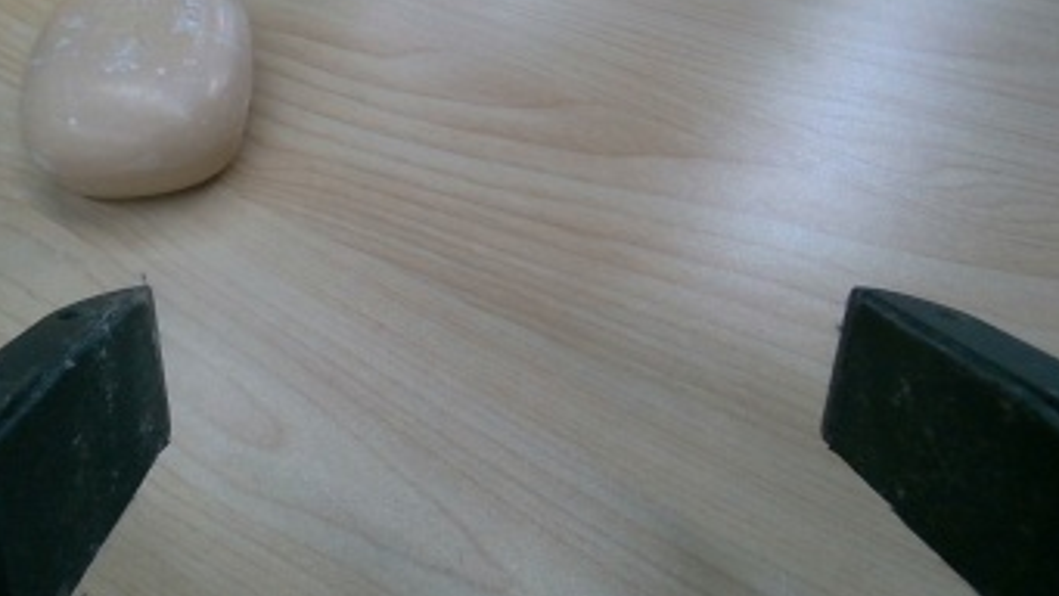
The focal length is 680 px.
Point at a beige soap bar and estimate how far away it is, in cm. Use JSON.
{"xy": [138, 88], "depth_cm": 15.8}
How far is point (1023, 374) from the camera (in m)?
0.07
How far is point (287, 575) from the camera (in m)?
0.11
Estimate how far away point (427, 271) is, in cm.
15.6
